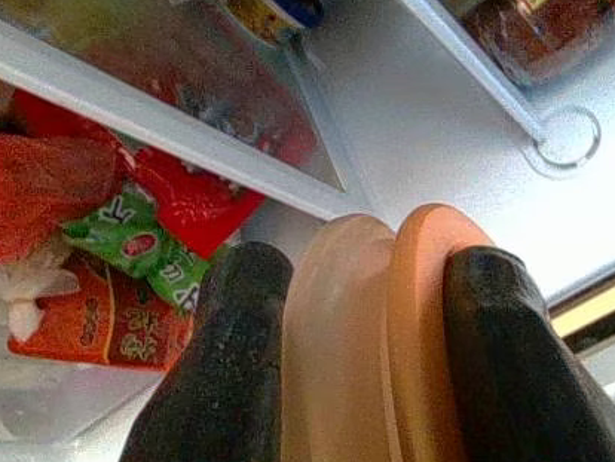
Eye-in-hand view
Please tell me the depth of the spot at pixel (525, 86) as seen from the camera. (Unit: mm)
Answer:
About 441 millimetres.
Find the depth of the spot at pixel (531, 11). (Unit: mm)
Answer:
About 365 millimetres.
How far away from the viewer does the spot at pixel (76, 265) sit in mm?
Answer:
The camera is 440 millimetres from the spot at pixel (76, 265).
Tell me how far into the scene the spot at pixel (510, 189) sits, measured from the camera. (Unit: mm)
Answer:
The depth is 443 millimetres.
